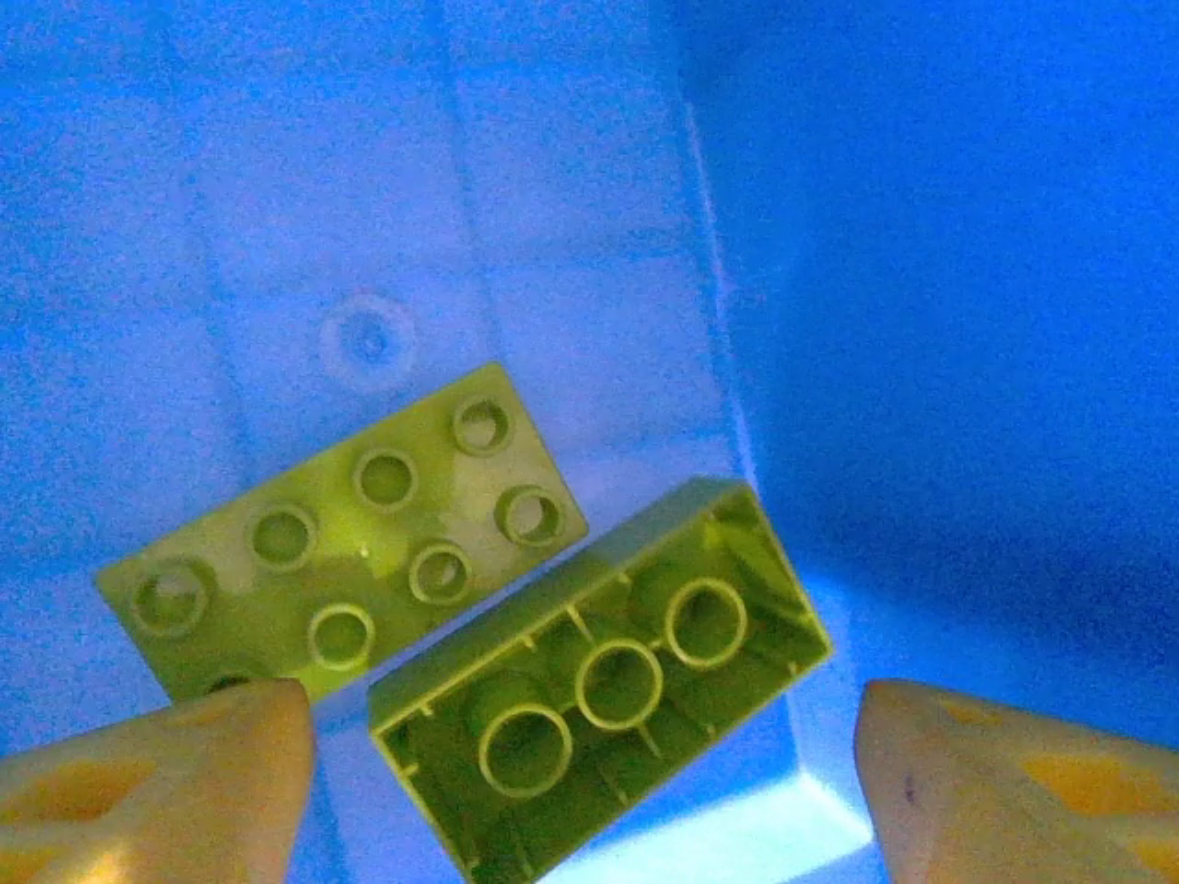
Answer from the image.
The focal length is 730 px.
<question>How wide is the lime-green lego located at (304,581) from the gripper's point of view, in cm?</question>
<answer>approximately 3.5 cm</answer>
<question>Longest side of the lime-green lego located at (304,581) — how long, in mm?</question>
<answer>approximately 72 mm</answer>
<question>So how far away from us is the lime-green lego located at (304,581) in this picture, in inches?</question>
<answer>approximately 4.7 in</answer>
